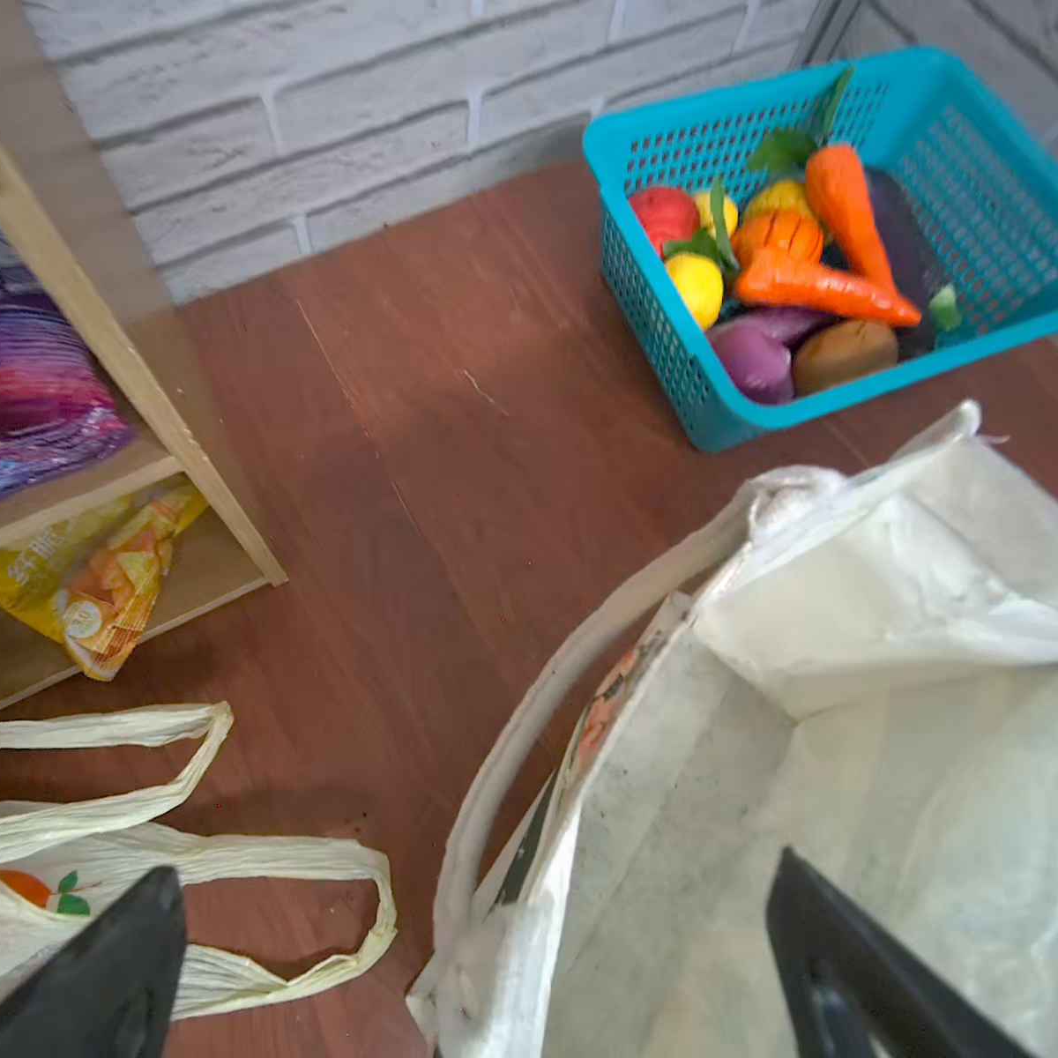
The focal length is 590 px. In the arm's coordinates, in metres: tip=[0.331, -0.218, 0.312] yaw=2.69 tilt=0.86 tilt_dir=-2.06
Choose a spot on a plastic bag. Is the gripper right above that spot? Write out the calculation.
Plastic bag: at (79, 578)
Spot straight below the gripper: (453, 837)
Gap right in the picture ≈ -0.233 m
Gap up in the picture ≈ 0.141 m
Picture right, in the arm's axes = (cos(yaw), sin(yaw)) = (cos(2.69), sin(2.69)) = (-0.900, 0.436)
Picture up, in the arm's axes = (-sin(yaw), cos(yaw)) = (-0.436, -0.900)
Move = gap right * picture right + gap up * picture up = -0.233 * (-0.900, 0.436) + 0.141 * (-0.436, -0.900) = (0.148, -0.228) m
Goal = tip + move = (0.331, -0.218) + (0.148, -0.228) = (0.479, -0.446) m
Length of the move = sqrt(0.148^2 + (-0.228)^2) = 0.272 m
Lined up (within 0.02 m)? 0.272 >= 0.02, so no
